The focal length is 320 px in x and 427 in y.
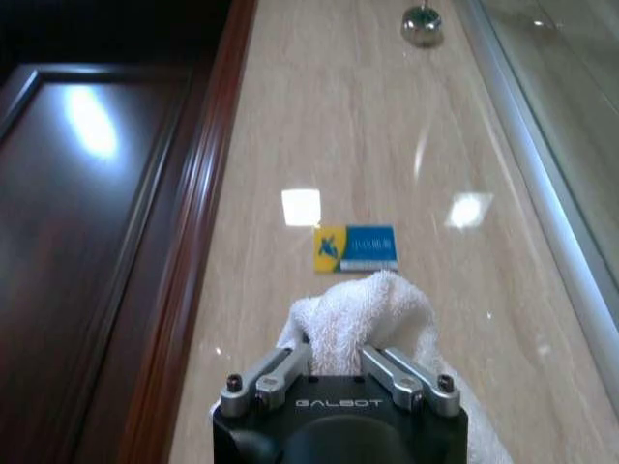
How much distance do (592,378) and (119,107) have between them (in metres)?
1.023

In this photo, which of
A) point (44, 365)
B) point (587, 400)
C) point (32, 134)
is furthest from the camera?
point (32, 134)

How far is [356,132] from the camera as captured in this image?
59.6 centimetres

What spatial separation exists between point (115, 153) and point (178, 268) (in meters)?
0.437

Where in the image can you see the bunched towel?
[357,308]

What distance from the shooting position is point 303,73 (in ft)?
2.247

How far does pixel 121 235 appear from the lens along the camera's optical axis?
0.622 metres

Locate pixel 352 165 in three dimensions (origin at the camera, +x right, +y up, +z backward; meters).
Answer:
(0.074, 0.097, -0.559)

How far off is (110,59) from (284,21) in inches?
21.15

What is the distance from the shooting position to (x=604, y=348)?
0.387 meters

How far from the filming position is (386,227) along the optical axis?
489mm

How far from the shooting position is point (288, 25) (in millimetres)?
782

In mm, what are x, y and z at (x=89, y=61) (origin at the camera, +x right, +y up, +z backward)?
(-648, 390, -913)

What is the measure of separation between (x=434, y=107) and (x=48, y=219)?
0.813m

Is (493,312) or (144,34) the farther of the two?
(144,34)

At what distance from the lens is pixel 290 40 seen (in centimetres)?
75.0

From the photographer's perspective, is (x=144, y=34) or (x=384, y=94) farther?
(x=144, y=34)

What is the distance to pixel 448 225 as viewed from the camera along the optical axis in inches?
19.44
